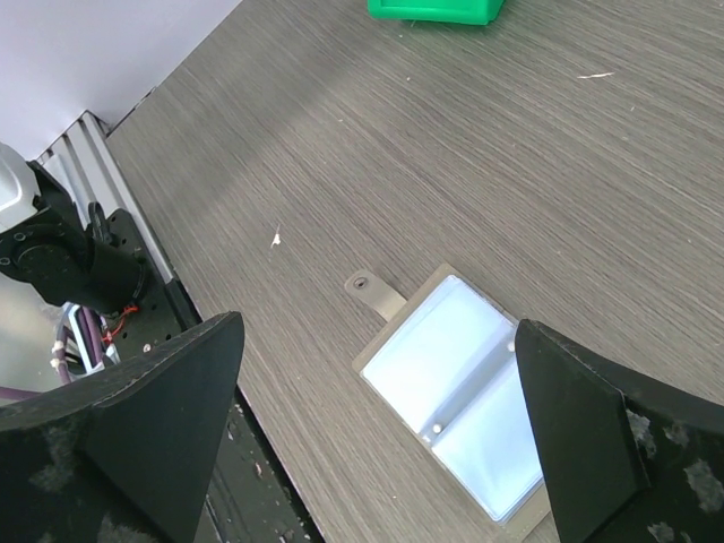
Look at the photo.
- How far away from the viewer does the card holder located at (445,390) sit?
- 12.6 inches
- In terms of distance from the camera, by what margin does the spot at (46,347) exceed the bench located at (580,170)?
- 7.4 inches
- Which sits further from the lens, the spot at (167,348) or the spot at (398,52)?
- the spot at (398,52)
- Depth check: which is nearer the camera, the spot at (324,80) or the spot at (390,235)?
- the spot at (390,235)
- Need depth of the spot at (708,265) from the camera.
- 11.3 inches
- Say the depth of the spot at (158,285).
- 18.7 inches
